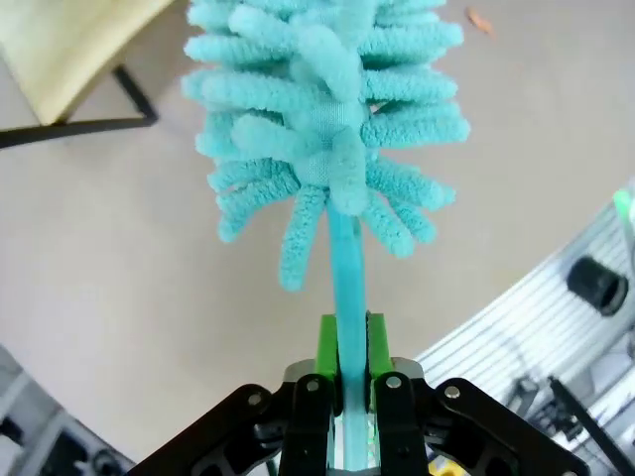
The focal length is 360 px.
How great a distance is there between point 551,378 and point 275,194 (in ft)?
2.03

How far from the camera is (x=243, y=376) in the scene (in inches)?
15.44

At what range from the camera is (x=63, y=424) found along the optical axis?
4.290 ft

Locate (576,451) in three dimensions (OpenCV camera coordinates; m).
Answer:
(0.620, 0.501, 0.597)

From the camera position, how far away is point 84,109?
28.2 centimetres

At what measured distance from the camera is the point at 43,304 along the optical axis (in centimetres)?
34.5

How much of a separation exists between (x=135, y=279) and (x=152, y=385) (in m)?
0.15

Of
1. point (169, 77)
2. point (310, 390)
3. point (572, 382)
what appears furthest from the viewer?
point (572, 382)

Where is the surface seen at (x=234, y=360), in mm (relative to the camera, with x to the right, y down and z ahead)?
(-95, 132, 384)

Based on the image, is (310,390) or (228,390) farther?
(228,390)

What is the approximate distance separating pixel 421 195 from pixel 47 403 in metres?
2.10

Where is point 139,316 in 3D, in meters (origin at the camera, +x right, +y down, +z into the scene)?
(-0.198, 0.081, 0.358)

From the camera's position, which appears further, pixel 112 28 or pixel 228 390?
pixel 228 390

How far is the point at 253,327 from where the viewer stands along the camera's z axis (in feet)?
1.22

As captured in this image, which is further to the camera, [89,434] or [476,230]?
[89,434]

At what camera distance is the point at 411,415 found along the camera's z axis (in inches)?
3.50

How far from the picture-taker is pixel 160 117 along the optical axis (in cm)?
29.4

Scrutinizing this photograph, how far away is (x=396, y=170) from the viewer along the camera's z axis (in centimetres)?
11.6

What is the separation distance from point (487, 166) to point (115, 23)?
335 millimetres

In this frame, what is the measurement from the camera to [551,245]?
0.37m

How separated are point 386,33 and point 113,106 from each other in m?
0.29

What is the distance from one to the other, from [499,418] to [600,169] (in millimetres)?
411

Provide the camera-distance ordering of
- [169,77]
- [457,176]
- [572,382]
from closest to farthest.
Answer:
[169,77] < [457,176] < [572,382]
